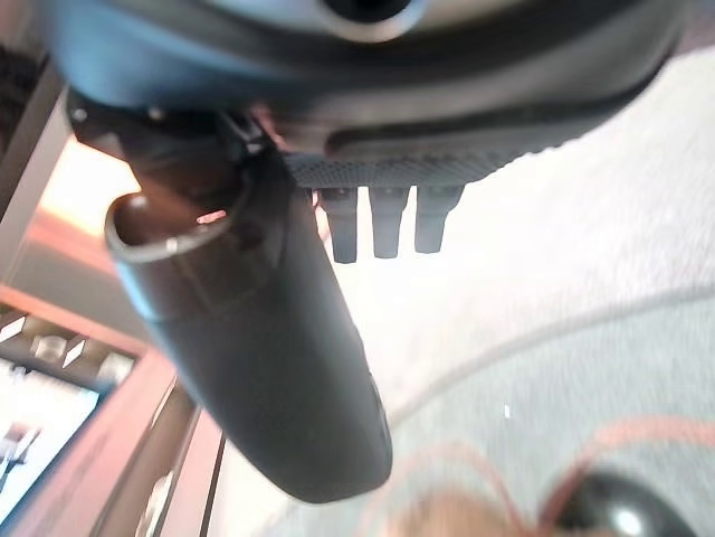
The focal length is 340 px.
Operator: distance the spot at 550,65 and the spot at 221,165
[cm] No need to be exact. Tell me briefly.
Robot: The real-world distance between the spot at 550,65 and the spot at 221,165 is approximately 5 centimetres.
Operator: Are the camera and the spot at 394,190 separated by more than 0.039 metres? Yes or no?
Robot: yes
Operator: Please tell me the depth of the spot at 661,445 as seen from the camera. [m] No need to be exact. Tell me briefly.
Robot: Looking through the camera, the spot at 661,445 is about 0.41 metres away.
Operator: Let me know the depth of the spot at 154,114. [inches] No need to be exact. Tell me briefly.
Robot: The estimated depth of the spot at 154,114 from the camera is 2 inches.
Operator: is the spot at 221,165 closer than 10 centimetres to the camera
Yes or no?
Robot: yes
